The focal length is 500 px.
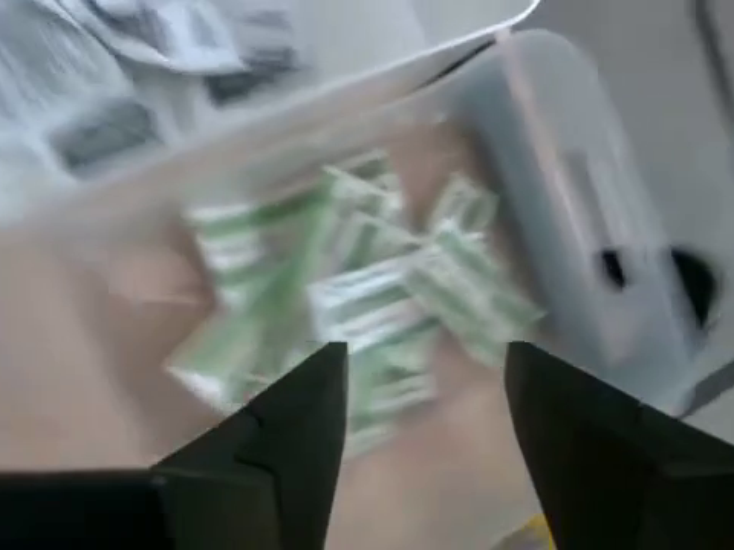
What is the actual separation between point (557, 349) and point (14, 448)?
22.0cm

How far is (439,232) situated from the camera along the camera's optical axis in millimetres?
218

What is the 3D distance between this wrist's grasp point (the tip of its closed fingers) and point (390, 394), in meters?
0.108

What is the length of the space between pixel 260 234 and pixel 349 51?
0.086 metres

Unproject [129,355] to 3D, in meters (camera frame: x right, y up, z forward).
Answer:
(-0.091, -0.031, 0.194)

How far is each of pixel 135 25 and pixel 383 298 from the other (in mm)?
134

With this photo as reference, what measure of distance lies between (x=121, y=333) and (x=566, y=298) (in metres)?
0.180

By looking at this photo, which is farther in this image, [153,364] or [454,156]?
[454,156]

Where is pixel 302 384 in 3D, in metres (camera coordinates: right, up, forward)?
(-0.011, -0.018, 0.083)

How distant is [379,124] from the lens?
0.673 feet

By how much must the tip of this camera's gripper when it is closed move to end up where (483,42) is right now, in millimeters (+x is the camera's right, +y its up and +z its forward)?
(20, 88, 38)

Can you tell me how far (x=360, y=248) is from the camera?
0.637 ft

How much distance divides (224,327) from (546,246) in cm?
13.3

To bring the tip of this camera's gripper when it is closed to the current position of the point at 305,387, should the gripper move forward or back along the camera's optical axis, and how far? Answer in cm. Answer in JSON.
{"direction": "back", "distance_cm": 2.7}

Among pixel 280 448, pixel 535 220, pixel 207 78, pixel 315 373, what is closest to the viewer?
pixel 280 448

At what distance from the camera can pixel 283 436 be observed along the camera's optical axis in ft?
0.215

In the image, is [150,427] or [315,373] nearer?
[315,373]

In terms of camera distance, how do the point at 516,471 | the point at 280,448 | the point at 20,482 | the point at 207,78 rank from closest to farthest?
the point at 20,482 → the point at 280,448 → the point at 207,78 → the point at 516,471

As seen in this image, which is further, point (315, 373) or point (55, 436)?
point (55, 436)

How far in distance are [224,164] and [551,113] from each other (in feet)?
0.401

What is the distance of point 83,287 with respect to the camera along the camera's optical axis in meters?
0.189

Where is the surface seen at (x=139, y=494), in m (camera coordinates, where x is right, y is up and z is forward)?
(-0.016, -0.015, 0.035)

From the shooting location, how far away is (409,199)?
0.215 meters

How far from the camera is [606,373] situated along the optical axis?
0.204 metres

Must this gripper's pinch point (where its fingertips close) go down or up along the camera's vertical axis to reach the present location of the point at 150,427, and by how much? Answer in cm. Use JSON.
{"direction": "down", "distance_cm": 4.1}

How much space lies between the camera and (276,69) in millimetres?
192

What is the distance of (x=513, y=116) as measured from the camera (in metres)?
0.189
